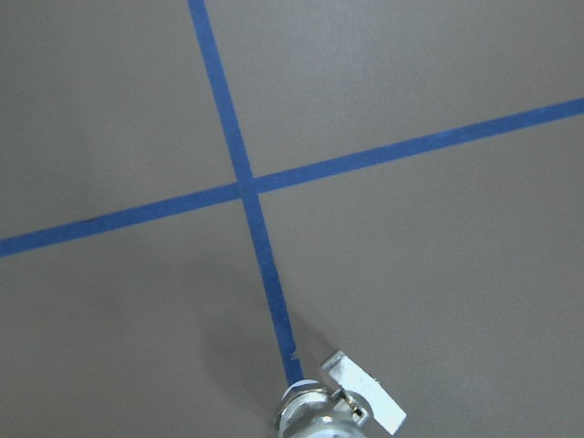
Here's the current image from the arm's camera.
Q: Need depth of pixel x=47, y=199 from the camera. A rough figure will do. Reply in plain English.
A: I'd estimate 25 cm.
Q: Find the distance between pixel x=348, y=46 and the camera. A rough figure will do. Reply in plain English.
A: It's roughly 26 cm from the lens.
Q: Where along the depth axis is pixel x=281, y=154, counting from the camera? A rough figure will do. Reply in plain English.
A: It's roughly 26 cm from the lens.
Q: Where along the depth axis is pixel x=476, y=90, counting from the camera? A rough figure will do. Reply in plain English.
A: Somewhere near 26 cm.
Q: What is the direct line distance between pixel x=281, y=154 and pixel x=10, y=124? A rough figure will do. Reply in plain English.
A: Approximately 16 cm.
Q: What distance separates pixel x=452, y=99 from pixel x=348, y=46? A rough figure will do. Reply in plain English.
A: It's about 7 cm.
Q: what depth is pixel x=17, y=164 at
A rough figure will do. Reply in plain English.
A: Roughly 25 cm from the viewpoint.
